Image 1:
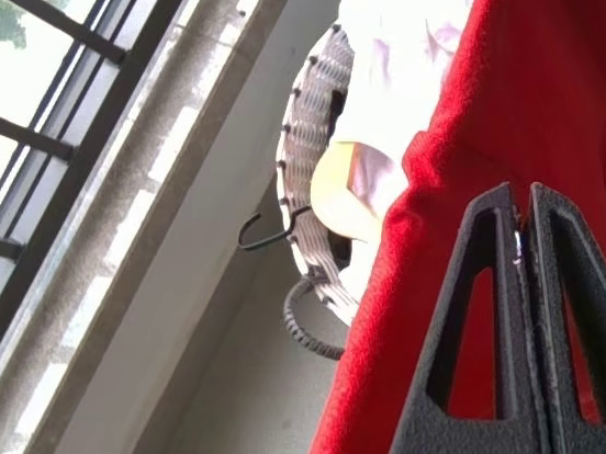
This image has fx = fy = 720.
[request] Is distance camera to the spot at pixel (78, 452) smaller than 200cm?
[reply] Yes.
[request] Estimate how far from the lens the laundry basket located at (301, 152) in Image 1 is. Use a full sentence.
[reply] By my estimate, the laundry basket located at (301, 152) in Image 1 is 78.9cm from the camera.
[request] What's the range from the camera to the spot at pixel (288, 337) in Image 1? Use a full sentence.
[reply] The z-distance from the camera to the spot at pixel (288, 337) in Image 1 is 111.2cm.
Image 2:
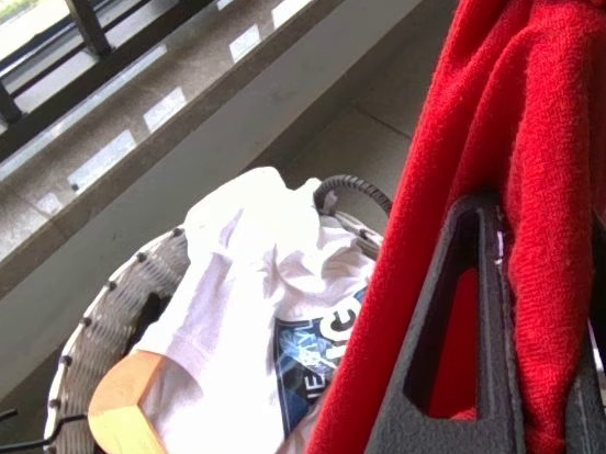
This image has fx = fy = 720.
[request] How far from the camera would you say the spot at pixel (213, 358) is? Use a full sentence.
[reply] From the lens, the spot at pixel (213, 358) is about 71.0cm away.
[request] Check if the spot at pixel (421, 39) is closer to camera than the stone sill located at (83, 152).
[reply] No.
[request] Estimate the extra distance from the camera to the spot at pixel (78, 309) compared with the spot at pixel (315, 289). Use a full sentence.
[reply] Taking the spot at pixel (315, 289) as the reference, the spot at pixel (78, 309) is farther away by 27.4cm.
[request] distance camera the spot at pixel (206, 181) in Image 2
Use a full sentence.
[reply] The estimated depth of the spot at pixel (206, 181) in Image 2 from the camera is 106.9cm.
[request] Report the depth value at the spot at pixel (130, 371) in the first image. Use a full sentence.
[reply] The spot at pixel (130, 371) in the first image lies at roughly 101.2cm from the camera.
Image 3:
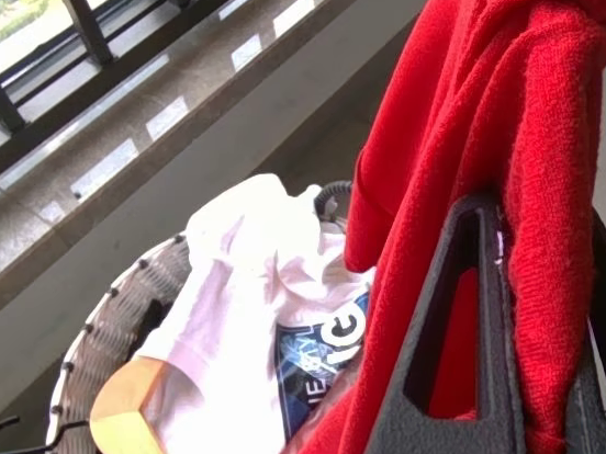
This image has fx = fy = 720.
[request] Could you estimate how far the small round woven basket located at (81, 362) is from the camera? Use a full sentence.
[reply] The estimated depth of the small round woven basket located at (81, 362) from the camera is 72.0cm.
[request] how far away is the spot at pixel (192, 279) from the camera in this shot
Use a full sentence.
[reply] The estimated depth of the spot at pixel (192, 279) from the camera is 73.0cm.
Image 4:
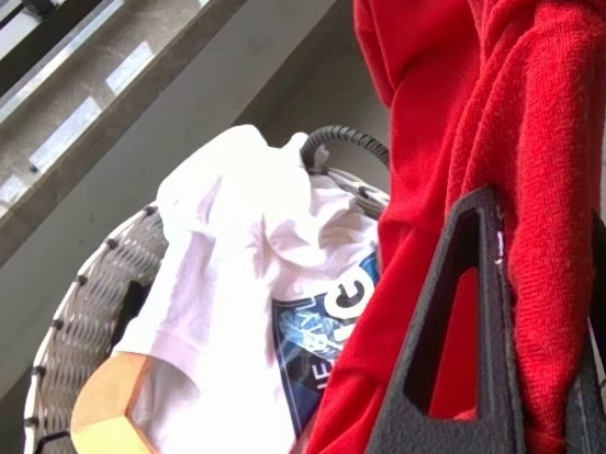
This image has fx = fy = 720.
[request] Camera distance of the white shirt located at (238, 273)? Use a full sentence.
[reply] In this image, the depth of the white shirt located at (238, 273) is roughly 62.0cm.
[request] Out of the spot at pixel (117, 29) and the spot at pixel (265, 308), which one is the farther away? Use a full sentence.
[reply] Between the spot at pixel (117, 29) and the spot at pixel (265, 308), the object deeper in the scene is the spot at pixel (117, 29).
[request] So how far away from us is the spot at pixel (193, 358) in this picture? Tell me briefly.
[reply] The spot at pixel (193, 358) sits 62.0cm from the camera.
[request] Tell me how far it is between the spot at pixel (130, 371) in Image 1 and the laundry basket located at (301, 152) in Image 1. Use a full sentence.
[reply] The straight-line distance between the spot at pixel (130, 371) in Image 1 and the laundry basket located at (301, 152) in Image 1 is 41.7cm.
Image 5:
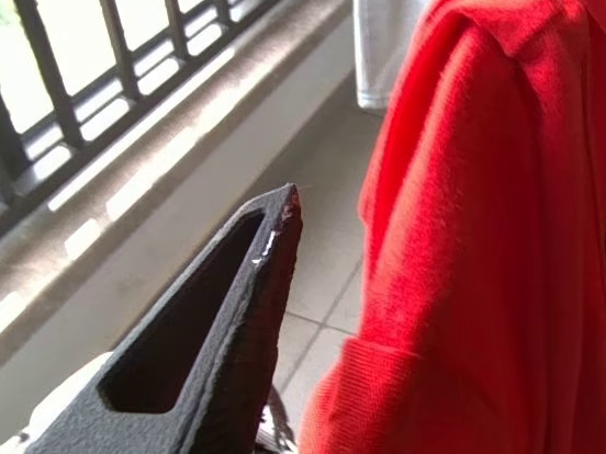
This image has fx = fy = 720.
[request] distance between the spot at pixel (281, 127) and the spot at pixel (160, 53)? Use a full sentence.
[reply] The vector from the spot at pixel (281, 127) to the spot at pixel (160, 53) has a length of 28.7cm.
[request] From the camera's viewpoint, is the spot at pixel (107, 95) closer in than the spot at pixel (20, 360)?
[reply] No.
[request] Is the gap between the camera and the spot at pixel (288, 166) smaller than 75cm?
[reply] No.
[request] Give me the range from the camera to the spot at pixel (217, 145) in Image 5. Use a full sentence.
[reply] Seen from the camera, the spot at pixel (217, 145) in Image 5 lies at a depth of 124.6cm.
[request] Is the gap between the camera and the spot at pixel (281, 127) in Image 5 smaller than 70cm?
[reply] No.
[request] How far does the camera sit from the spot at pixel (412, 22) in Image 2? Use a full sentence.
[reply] The spot at pixel (412, 22) in Image 2 sits 131.1cm from the camera.
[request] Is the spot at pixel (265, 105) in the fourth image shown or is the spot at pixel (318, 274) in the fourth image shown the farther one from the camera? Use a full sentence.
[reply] Looking at the spot at pixel (265, 105) in the fourth image shown and the spot at pixel (318, 274) in the fourth image shown, the one further back is the spot at pixel (265, 105) in the fourth image shown.
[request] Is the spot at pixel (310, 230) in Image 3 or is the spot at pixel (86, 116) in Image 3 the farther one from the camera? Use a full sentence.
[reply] Of the spot at pixel (310, 230) in Image 3 and the spot at pixel (86, 116) in Image 3, the more distant from the viewpoint is the spot at pixel (86, 116) in Image 3.
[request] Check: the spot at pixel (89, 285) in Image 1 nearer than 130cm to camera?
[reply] Yes.
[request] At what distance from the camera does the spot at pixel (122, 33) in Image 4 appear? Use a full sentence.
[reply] The spot at pixel (122, 33) in Image 4 appears at a camera distance of 87.1cm.
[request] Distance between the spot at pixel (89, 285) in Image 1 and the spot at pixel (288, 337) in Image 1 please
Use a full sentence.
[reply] distance from the spot at pixel (89, 285) in Image 1 to the spot at pixel (288, 337) in Image 1 is roughly 30.7cm
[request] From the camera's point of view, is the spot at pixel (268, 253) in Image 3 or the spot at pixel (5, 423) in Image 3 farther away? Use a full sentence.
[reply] Of the two, the spot at pixel (5, 423) in Image 3 and the spot at pixel (268, 253) in Image 3, the farther is the spot at pixel (5, 423) in Image 3.
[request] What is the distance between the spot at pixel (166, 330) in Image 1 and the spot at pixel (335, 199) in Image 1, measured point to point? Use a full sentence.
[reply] distance from the spot at pixel (166, 330) in Image 1 to the spot at pixel (335, 199) in Image 1 is roughly 41.2cm
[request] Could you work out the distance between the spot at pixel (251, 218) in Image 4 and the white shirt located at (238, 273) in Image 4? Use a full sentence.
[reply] The spot at pixel (251, 218) in Image 4 and the white shirt located at (238, 273) in Image 4 sit about 4.8cm from each other.
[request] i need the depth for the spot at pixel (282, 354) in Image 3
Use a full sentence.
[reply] The distance from the camera to the spot at pixel (282, 354) in Image 3 is 68.2cm.
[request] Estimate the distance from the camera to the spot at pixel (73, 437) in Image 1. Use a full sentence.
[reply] Looking through the camera, the spot at pixel (73, 437) in Image 1 is about 97.9cm away.
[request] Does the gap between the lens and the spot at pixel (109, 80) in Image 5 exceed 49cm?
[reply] Yes.
